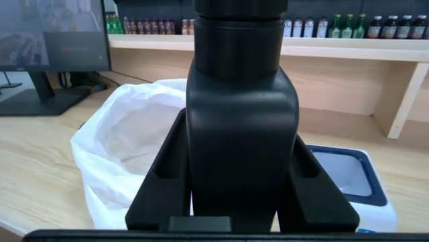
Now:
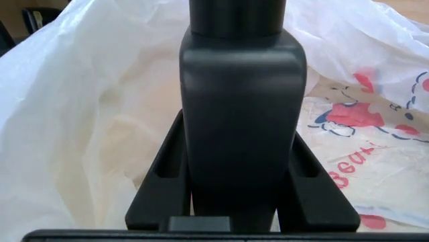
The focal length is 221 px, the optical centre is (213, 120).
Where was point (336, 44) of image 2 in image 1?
hidden
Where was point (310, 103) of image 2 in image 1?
hidden
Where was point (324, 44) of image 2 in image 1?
hidden
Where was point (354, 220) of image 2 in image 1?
on the gripper
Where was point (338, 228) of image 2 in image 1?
on the gripper
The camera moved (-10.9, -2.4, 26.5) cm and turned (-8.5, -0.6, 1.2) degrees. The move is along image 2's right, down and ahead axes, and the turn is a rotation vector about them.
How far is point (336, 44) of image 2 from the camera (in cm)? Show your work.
Same point in image 1: hidden, so can't triangulate
Depth ≈ 19.6 cm
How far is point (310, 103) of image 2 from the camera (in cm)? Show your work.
Same point in image 1: hidden, so can't triangulate
Depth ≈ 21.0 cm
